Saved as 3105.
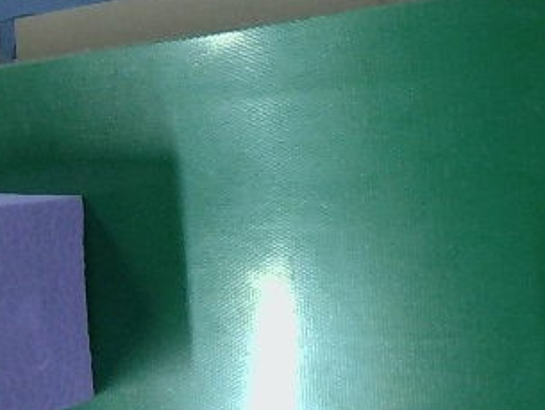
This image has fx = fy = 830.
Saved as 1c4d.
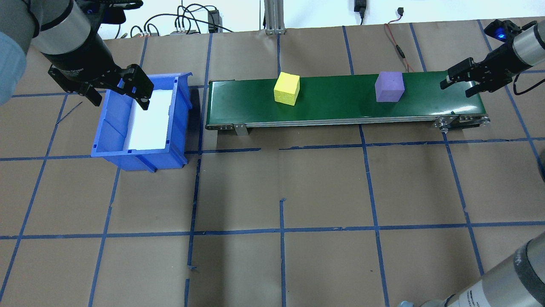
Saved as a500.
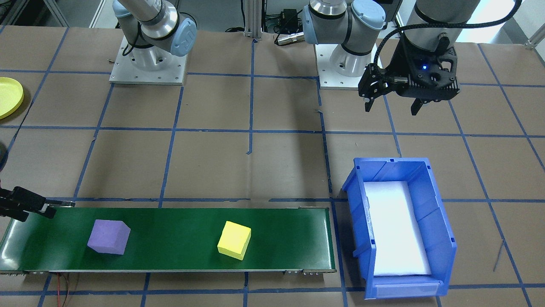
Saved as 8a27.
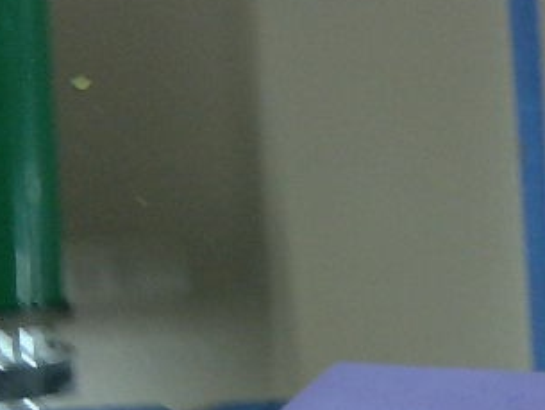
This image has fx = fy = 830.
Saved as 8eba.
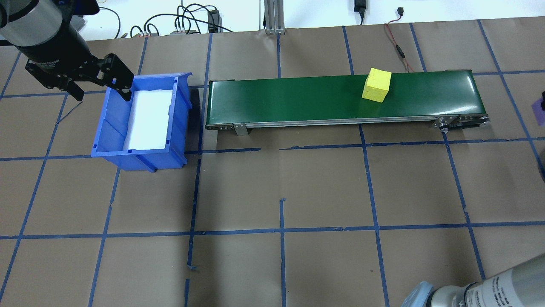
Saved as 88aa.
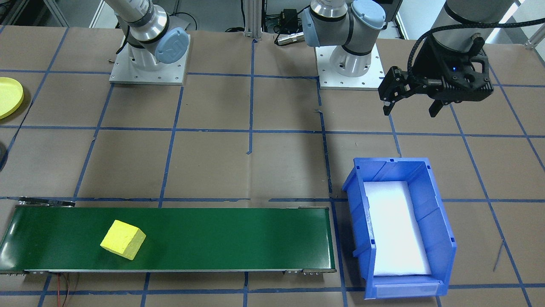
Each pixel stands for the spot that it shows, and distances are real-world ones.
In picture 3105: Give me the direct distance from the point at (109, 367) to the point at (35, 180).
My estimate is 6.0 cm.
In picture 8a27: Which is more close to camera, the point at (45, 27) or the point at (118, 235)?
The point at (45, 27) is in front.
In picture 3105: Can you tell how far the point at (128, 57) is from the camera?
Maybe 23.6 cm.
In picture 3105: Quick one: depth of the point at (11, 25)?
It's 35.4 cm away.
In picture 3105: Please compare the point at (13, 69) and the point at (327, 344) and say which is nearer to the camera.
The point at (327, 344) is closer to the camera.
